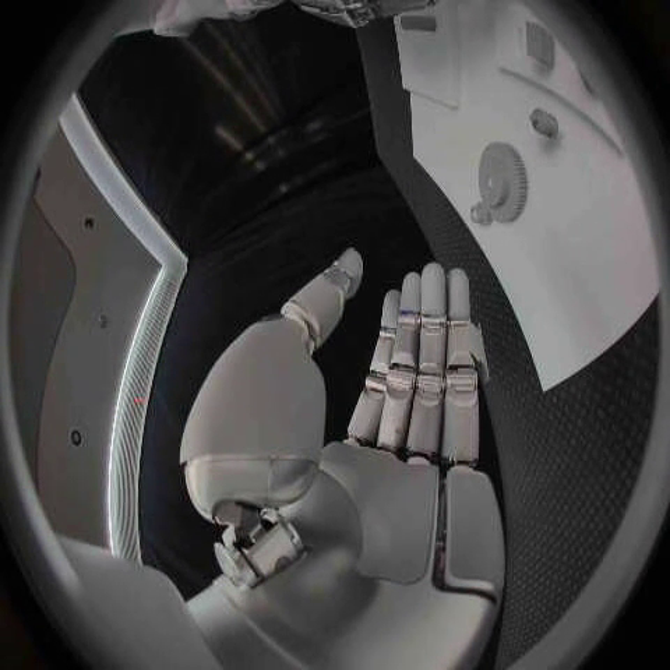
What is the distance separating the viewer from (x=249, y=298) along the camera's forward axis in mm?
889

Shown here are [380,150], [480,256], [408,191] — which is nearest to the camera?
[480,256]

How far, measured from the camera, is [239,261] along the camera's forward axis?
1.026m

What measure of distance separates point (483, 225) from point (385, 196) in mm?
838

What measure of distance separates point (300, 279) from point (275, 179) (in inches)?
24.94

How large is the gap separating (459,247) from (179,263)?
69.04 inches

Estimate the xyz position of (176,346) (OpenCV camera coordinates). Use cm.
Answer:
(-109.9, 7.0, 100.1)

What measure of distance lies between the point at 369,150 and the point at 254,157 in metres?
0.668

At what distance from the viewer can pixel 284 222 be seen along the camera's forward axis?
101.3 centimetres

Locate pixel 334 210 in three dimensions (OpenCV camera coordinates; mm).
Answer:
(-19, -530, 920)

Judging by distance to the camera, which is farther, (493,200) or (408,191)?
(408,191)

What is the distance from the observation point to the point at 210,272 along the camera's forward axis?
110.9cm

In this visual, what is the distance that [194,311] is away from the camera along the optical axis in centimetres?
103.3

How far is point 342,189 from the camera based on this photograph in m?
0.968

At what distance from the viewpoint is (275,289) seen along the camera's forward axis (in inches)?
33.43

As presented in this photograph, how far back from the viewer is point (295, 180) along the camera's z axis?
1.008 meters

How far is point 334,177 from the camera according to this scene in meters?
1.025

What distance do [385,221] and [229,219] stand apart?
1.067m

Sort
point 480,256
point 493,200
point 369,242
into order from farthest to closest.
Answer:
1. point 369,242
2. point 480,256
3. point 493,200

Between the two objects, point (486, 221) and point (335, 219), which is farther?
point (335, 219)

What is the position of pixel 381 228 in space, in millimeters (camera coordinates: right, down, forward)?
(199, -385, 788)

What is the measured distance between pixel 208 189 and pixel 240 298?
67.7 cm

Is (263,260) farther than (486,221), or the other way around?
(263,260)
